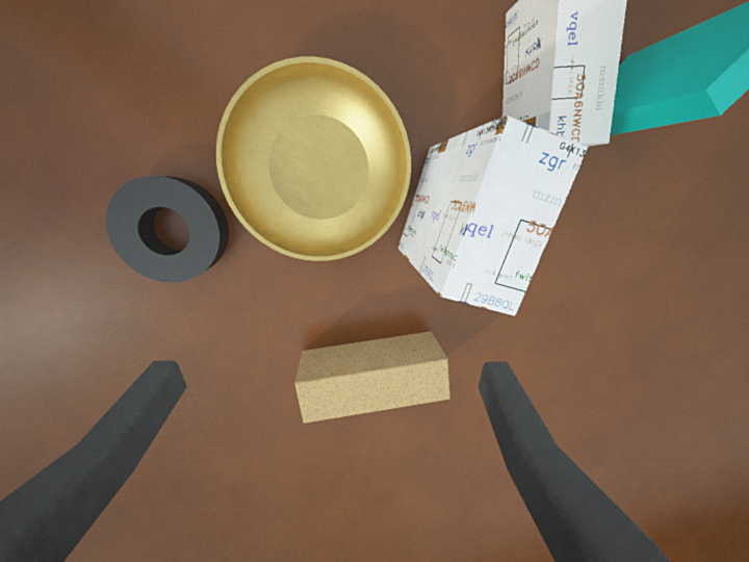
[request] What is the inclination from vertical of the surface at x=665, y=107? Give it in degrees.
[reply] 0
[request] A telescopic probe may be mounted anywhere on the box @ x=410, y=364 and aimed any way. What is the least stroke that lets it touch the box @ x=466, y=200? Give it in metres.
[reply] 0.061
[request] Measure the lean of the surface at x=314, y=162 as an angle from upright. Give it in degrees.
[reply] 90
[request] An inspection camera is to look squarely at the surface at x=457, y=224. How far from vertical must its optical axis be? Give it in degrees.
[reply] 90
